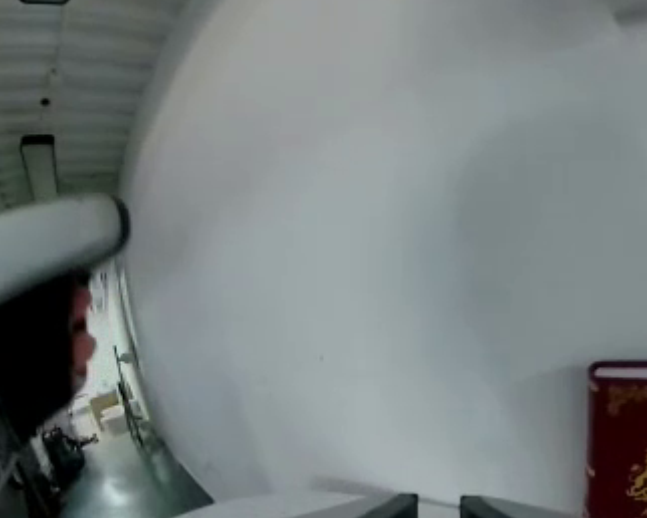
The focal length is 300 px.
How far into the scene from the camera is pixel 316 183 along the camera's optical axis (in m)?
0.462

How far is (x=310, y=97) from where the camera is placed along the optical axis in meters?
0.478

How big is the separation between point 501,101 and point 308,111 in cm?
30.1

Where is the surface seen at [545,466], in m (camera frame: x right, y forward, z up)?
(0.208, 0.193, -0.201)

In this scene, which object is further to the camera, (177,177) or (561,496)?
(177,177)

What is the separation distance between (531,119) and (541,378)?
0.242 m

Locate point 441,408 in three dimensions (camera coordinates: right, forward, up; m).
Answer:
(0.127, 0.298, -0.169)

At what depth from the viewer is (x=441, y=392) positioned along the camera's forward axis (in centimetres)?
29.8

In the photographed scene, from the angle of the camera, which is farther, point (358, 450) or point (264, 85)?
point (264, 85)

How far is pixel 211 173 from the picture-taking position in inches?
31.19

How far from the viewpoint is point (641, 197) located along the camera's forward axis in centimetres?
15.3

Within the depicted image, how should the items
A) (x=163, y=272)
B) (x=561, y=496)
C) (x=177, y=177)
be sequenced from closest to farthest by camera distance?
(x=561, y=496)
(x=177, y=177)
(x=163, y=272)

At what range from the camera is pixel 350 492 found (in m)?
0.448

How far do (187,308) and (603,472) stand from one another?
1.126m

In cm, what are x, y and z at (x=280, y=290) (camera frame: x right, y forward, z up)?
(-7.5, 55.3, -5.2)

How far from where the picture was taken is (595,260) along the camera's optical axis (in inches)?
7.10

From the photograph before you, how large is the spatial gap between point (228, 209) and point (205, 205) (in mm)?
150

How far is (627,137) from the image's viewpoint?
0.163 metres

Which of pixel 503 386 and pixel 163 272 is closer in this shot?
pixel 503 386

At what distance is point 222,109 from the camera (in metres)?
0.756

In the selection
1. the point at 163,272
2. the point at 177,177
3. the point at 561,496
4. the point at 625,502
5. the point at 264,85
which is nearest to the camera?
the point at 625,502

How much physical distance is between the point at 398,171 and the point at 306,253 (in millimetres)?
199

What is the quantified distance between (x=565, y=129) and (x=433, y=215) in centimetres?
15.2
